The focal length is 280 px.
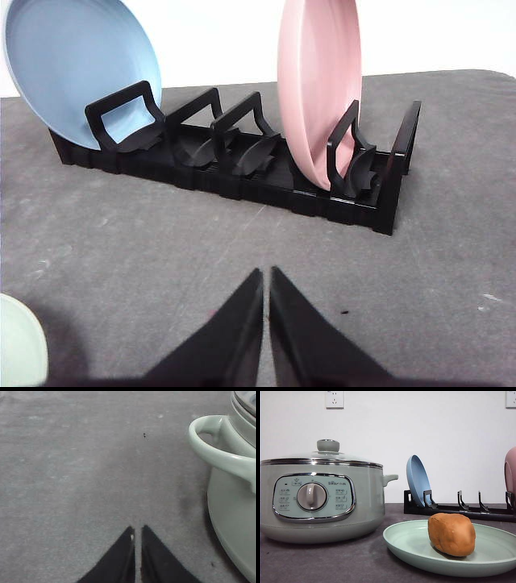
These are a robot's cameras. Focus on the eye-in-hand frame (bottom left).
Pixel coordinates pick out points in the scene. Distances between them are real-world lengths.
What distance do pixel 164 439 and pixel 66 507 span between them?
0.209 m

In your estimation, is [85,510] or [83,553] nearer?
[83,553]

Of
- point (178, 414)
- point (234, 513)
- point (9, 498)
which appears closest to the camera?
point (234, 513)

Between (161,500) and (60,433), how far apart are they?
24.0 cm

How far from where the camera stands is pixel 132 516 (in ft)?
1.032

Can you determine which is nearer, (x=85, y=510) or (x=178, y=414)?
(x=85, y=510)

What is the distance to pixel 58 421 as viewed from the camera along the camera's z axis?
1.725 ft

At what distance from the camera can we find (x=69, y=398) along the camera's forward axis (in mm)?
630

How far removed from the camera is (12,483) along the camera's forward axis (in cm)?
37.0

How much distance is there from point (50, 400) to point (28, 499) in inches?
13.91

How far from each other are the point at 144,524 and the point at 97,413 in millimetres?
323

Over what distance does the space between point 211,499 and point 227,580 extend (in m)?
0.069

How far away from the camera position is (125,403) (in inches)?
23.53

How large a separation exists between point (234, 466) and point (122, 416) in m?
0.397

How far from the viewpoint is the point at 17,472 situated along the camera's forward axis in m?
0.392

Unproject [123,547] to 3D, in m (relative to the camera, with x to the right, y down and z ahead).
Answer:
(-0.002, 0.022, 0.106)

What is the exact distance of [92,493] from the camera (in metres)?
0.348

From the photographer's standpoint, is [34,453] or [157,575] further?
[34,453]

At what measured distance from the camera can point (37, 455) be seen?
42.8cm

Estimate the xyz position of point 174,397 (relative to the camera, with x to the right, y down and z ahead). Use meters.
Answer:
(0.106, -0.201, 0.623)

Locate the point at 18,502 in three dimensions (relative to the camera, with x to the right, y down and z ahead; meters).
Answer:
(-0.127, 0.018, 0.340)

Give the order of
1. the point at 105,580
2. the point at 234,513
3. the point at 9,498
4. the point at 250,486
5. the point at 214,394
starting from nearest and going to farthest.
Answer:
1. the point at 105,580
2. the point at 250,486
3. the point at 234,513
4. the point at 9,498
5. the point at 214,394

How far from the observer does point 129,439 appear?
46.2 cm
